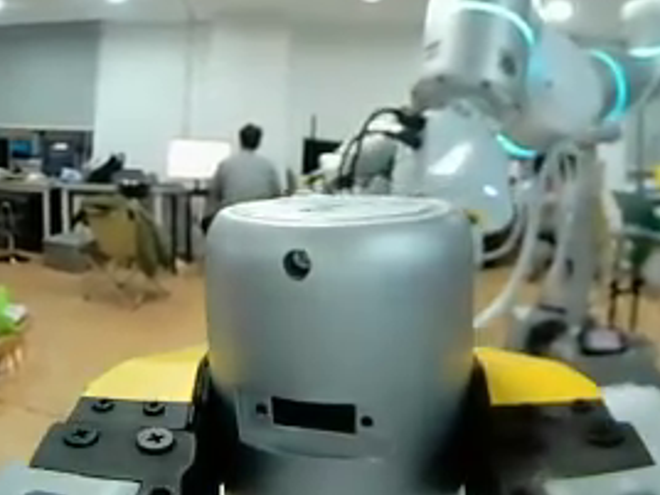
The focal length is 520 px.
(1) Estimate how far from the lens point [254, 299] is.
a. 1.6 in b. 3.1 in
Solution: b.
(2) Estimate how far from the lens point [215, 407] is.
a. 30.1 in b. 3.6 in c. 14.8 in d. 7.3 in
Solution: b.
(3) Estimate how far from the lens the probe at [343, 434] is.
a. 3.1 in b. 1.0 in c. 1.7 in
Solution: a.
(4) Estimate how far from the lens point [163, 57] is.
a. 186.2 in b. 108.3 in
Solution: a.
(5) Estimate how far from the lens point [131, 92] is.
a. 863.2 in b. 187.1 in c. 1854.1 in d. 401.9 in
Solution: b.
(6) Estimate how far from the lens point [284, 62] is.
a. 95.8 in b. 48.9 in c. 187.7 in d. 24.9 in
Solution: c.
